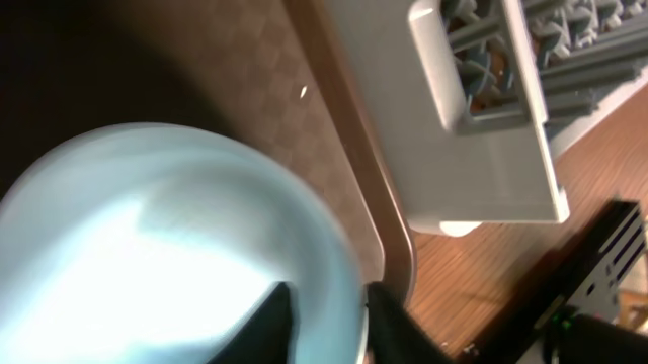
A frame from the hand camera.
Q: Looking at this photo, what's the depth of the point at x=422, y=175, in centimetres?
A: 18.7 centimetres
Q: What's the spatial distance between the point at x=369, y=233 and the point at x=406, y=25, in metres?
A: 0.119 metres
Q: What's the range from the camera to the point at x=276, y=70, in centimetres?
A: 17.5 centimetres
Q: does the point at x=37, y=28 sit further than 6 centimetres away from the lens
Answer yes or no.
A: Yes
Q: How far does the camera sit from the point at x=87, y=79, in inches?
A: 5.4 inches
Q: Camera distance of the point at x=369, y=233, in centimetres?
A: 20.8 centimetres
